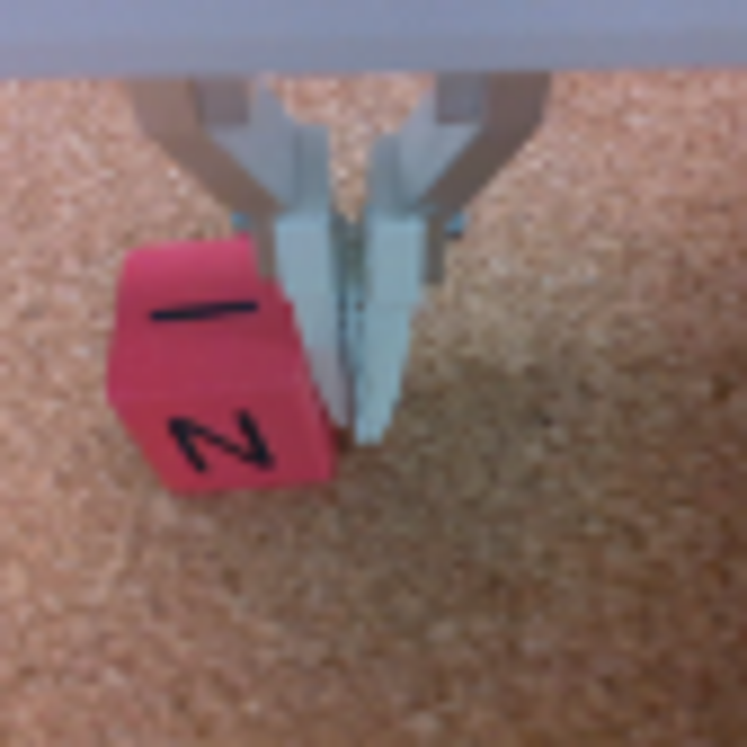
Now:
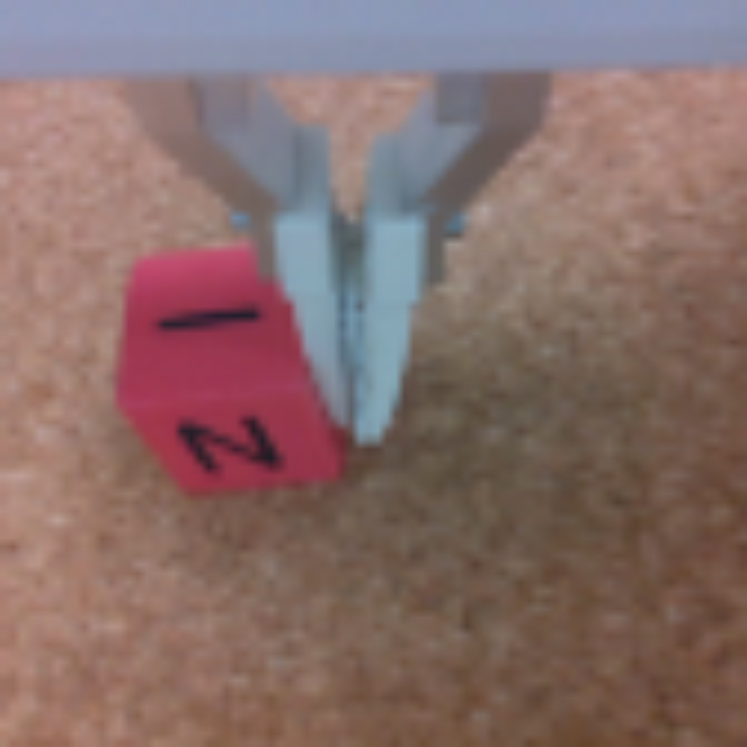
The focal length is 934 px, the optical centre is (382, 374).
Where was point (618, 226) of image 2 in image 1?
[13, 282]
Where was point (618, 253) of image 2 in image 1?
[3, 308]
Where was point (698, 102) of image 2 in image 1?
[127, 167]
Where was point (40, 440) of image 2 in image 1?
out of view
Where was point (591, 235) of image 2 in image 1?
out of view
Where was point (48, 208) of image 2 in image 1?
out of view
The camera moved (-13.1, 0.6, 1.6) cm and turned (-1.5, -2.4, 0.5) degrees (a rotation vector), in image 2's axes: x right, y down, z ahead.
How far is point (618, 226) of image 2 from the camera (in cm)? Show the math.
Same point in image 1: (13, 282)
Lens distortion: small
Without the rotation = (13, 282) rotated by (1.5, 2.4, -0.5) degrees = (56, 262)
Shift in x = 56 - 618 = -562 px
Pixels from centre = 56 - 382 = -326 px
Depth = (focal length * move right - pixels from centre * move ahead) / shift = (934 * (-13.1) - (-326) * 1.6) / (-562) = (-12235.4 - (-521.6)) / (-562) = -11713.8 / (-562) = 20.8 cm
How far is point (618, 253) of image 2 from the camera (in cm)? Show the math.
Same point in image 1: (3, 308)
Lens distortion: small
Without the rotation = (3, 308) rotated by (1.5, 2.4, -0.5) degrees = (46, 288)
Shift in x = 46 - 618 = -572 px
Pixels from centre = 46 - 382 = -336 px
Depth = (focal length * move right - pixels from centre * move ahead) / shift = (934 * (-13.1) - (-336) * 1.6) / (-572) = (-12235.4 - (-537.6)) / (-572) = -11697.8 / (-572) = 20.5 cm
